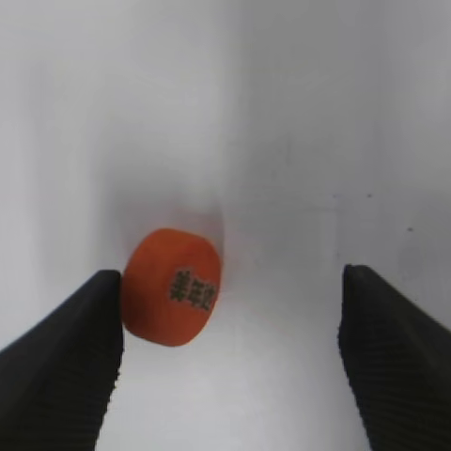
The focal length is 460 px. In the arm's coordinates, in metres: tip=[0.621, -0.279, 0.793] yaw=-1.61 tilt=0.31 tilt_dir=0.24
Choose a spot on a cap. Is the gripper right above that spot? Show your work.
Cap: pixel (171, 287)
Going straight down, the gripper lands at: (236, 288)
Error right in the image ≈ -0.014 m
Error up in the image ≈ 0.007 m
Image right, in the arm's axes = (cos(yaw), sin(yaw)) = (cos(-1.61), sin(-1.61)) = (-0.039, -0.999)
Image up, in the arm's axes = (-sin(yaw), cos(yaw)) = (0.999, -0.039)
Move = error right × image right + error up × image up = -0.014 × (-0.039, -0.999) + 0.007 × (0.999, -0.039) = (0.008, 0.014) m
Goal = tip + move = (0.621, -0.279) + (0.008, 0.014) = (0.629, -0.265) m
Distance to move = √(0.008² + 0.014²) = 0.016 m
Lined up (within 0.02 m)? 0.016 < 0.02, so yes
